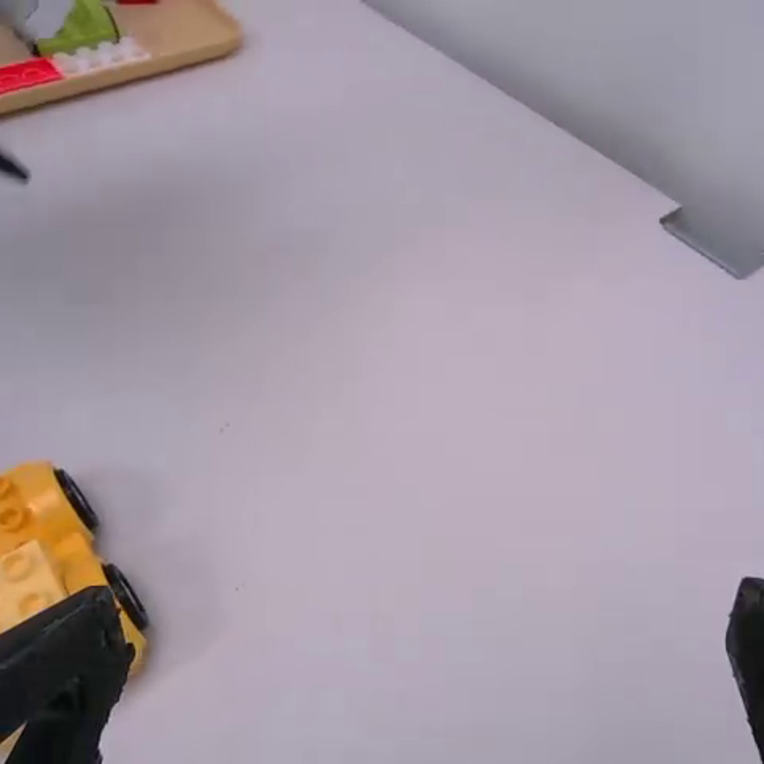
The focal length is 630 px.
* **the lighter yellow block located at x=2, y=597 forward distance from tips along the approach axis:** 0.075 m.
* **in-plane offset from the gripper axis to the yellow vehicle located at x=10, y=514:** Left: 0.153 m and down: 0.069 m.
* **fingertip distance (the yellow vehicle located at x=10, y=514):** 0.203 m.
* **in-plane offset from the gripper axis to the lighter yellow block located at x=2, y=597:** Left: 0.133 m and down: 0.071 m.
